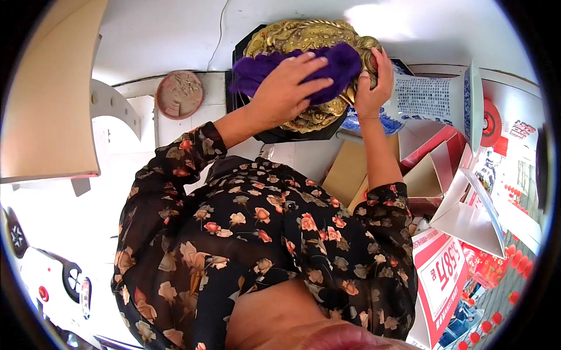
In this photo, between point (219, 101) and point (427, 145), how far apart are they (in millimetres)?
1409

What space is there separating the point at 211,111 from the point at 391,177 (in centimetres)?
125.4

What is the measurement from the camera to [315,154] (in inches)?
59.45

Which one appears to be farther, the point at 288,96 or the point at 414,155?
the point at 414,155

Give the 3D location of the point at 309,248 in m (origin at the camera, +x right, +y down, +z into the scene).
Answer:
(0.043, 0.098, 0.203)

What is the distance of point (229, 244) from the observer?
0.583 feet

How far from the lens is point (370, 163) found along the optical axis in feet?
1.08

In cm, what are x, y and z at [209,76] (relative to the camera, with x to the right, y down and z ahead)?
(-47.2, -67.3, 111.1)

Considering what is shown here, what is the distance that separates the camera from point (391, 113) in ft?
1.79

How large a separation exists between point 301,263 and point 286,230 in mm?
48

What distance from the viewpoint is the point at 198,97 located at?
42.83 inches

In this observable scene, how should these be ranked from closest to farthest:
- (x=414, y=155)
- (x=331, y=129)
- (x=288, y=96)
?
(x=288, y=96) < (x=331, y=129) < (x=414, y=155)

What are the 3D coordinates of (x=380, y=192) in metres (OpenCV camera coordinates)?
(0.214, 0.046, 0.317)

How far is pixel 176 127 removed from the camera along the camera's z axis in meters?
1.15

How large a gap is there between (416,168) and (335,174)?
34.56 inches

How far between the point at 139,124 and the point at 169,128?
24.6 centimetres

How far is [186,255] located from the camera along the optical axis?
6.06 inches

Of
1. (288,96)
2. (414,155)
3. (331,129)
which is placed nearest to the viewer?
(288,96)

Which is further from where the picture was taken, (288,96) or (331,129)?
(331,129)

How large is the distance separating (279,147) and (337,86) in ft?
3.83

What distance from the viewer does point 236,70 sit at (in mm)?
326

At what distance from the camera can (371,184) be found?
347 millimetres
